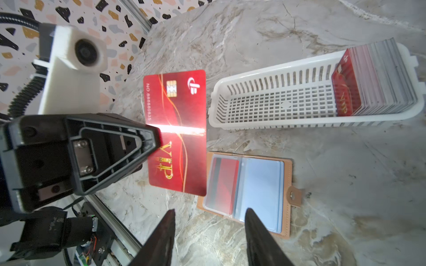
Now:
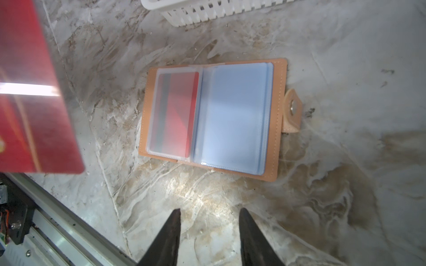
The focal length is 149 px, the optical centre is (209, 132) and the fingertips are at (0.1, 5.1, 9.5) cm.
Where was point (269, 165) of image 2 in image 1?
[284, 227]
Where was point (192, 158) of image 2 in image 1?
[233, 216]
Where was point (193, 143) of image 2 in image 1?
[234, 205]
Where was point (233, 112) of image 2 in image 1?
[260, 188]
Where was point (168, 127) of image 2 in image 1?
[218, 192]
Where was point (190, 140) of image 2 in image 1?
[233, 203]
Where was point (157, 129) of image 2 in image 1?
[211, 192]
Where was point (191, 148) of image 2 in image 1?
[233, 208]
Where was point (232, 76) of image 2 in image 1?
[259, 166]
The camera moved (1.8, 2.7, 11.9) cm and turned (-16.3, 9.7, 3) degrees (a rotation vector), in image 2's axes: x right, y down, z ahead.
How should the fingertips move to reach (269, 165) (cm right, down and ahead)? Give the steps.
In image 1: (284, 227)
Lens distortion: small
With the camera's turn undone = (284, 227) rotated by (16.3, -9.7, -3) degrees = (251, 169)
Parallax in x = 251 - 269 = -18 px
Pixels from centre = 251 - 209 = 42 px
Depth = (focal length * move right - pixels from centre * move ahead) / parallax = (149 * 1.8 - 42 * 11.9) / (-18) = (268.2 - 499.8) / (-18) = -231.6 / (-18) = 12.9 cm
Right of the camera ~ 5.2 cm
Down from the camera ~ 2.7 cm
Offset = (right, down, depth) - fingertips = (5.2, 2.7, 12.9) - (0.1, 5.1, 9.5) = (5.1, -2.4, 3.4) cm
Would closing now pinch that exact spot? no
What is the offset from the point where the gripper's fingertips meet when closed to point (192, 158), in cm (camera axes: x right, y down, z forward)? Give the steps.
In image 1: (233, 216)
Lens distortion: small
With the camera's turn undone = (233, 216) rotated by (16.3, -9.7, -3) degrees = (209, 165)
Parallax in x = 209 - 192 = 17 px
Pixels from centre = 209 - 209 = 0 px
Depth = (focal length * move right - pixels from centre * move ahead) / parallax = (149 * 1.8 - 0 * 11.9) / 17 = (268.2 - 0) / 17 = 268.2 / 17 = 15.8 cm
Right of the camera ~ -1.9 cm
Down from the camera ~ 2.6 cm
Offset = (right, down, depth) - fingertips = (-1.9, 2.6, 15.8) - (0.1, 5.1, 9.5) = (-2.0, -2.5, 6.3) cm
Would closing now pinch that exact spot? no
